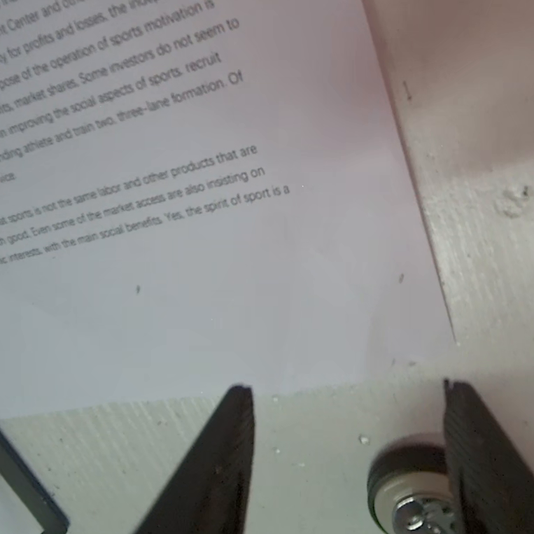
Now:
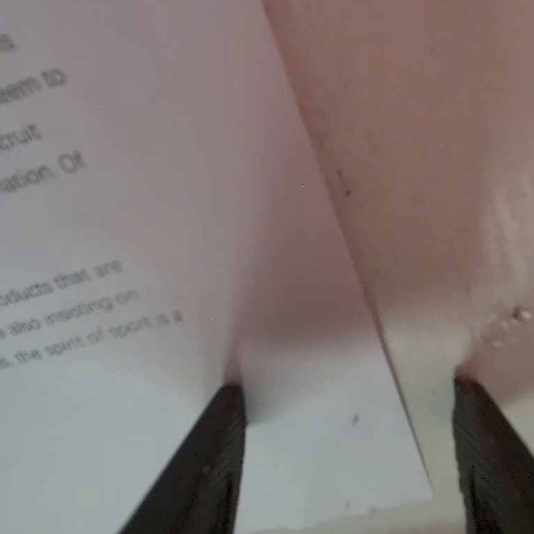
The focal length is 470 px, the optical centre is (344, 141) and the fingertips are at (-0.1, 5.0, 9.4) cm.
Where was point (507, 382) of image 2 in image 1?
[517, 246]
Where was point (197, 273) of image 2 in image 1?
[301, 157]
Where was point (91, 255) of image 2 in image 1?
[239, 141]
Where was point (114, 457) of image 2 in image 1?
[236, 299]
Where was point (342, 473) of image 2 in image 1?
[390, 324]
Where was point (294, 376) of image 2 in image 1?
[357, 238]
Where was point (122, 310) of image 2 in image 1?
[253, 182]
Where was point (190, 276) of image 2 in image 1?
[297, 159]
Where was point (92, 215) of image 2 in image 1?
[243, 113]
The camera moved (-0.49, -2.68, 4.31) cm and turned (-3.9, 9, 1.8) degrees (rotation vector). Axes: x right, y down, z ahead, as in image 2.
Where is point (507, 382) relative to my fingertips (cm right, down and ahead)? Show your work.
In image 1: (517, 246)
Lens distortion: small
Without the rotation = (517, 246) rotated by (3.9, -9, -1.8) degrees = (438, 205)
Shift in y = 205 − 382 = -177 px
Pixels from centre = 205 − 141 = 64 px
Depth = (focal length × move down − pixels from centre × move ahead) ÷ shift = (470 × (-2.68) − 64 × 4.31) ÷ (-177) = (-1259.6 − 275.84) ÷ (-177) = -1535.44 ÷ (-177) = 8.7 cm
Right of the camera ≈ 3.0 cm
Down from the camera ≈ 4.2 cm
Offset = (right, down, depth) − fingertips = (3.0, 4.2, 8.7) − (-0.1, 5.0, 9.4) = (3.1, -0.8, -0.7) cm
Between the fingers? maybe
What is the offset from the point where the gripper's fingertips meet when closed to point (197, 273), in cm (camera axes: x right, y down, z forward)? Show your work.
In image 1: (301, 157)
Lens distortion: small
Without the rotation = (301, 157) rotated by (3.9, -9, -1.8) degrees = (225, 127)
Shift in y = 127 − 273 = -146 px
Pixels from centre = 127 − 141 = -14 px
Depth = (focal length × move down − pixels from centre × move ahead) ÷ shift = (470 × (-2.68) − (-14) × 4.31) ÷ (-146) = (-1259.6 − (-60.34)) ÷ (-146) = -1199.26 ÷ (-146) = 8.2 cm
Right of the camera = (x − centre x) × depth ÷ focal length = (197 − 344) × 8.2 ÷ 470 = -2.6 cm
Down from the camera = (y − centre y) × depth ÷ focal length = (273 − 141) × 8.2 ÷ 470 = 2.3 cm
Offset = (right, down, depth) − fingertips = (-2.6, 2.3, 8.2) − (-0.1, 5.0, 9.4) = (-2.5, -2.7, -1.2) cm
Between the fingers? no
